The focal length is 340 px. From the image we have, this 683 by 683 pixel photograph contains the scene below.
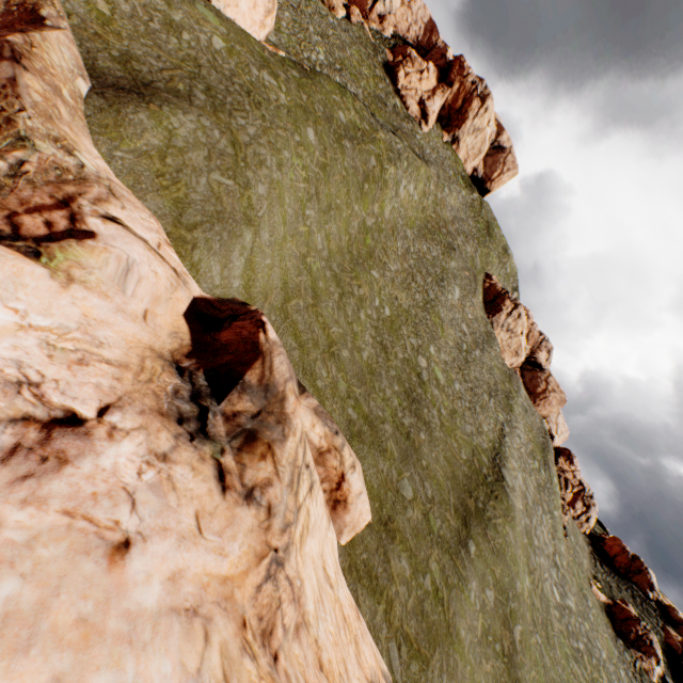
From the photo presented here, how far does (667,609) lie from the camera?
1825 inches

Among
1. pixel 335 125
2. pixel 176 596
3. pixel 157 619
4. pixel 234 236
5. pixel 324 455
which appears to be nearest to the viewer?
pixel 157 619

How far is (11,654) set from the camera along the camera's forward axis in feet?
12.4

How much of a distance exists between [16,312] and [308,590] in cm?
992

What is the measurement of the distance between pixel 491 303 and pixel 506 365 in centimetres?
1103

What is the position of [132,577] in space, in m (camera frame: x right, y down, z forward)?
(-3.49, 3.95, 5.71)

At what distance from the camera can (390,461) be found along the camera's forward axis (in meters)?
20.6

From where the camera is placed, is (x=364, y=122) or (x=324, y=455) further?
(x=364, y=122)

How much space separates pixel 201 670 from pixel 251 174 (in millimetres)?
17872

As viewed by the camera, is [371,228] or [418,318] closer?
[371,228]

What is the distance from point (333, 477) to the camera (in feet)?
46.4

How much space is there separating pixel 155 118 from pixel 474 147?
7068 centimetres

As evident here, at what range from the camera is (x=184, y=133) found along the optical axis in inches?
566

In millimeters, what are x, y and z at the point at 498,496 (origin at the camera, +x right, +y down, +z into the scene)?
(12892, 12717, 27969)

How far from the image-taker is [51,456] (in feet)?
21.1

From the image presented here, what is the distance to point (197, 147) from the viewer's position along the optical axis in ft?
48.6

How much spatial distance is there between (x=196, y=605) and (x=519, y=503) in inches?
1253

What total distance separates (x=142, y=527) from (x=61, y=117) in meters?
12.2

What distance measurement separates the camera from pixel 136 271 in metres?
10.0

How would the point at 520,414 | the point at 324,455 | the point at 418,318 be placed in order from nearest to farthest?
the point at 324,455 < the point at 418,318 < the point at 520,414

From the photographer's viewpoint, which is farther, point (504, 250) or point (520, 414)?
point (504, 250)

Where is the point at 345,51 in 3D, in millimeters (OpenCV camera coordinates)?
(530, -41149, 48500)

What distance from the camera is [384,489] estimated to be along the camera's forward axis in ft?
62.2
